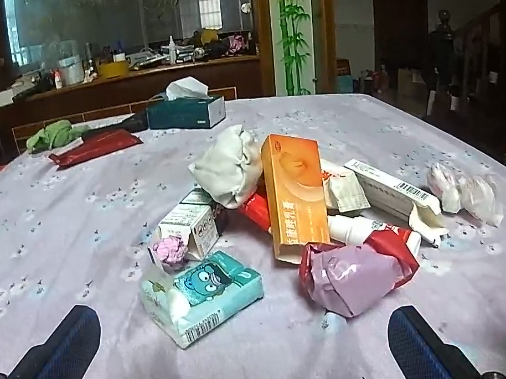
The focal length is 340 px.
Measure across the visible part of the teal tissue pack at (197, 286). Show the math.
Actual size ≈ 7.6 cm
Endpoints: (151, 317), (237, 260)
Apparent size = √((237 - 151)² + (317 - 260)²) = 103 px
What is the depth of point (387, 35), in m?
4.231
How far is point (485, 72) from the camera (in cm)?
261.5
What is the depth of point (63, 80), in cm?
115.5
